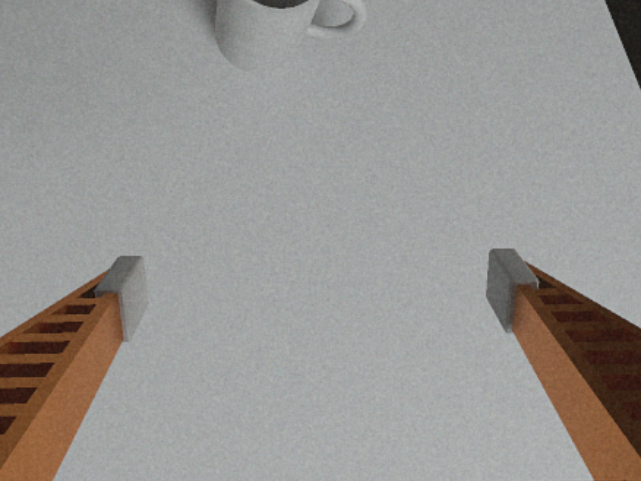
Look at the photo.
the spot at (287, 402) approach depth from the jaw tips (inches) ... 8.8
the spot at (2, 202) fingertip range (inches) ... 13.3
the spot at (287, 402) L/R of the fingertips ... left
EE vertical move in image to aim at the spot at (287, 402) ... down
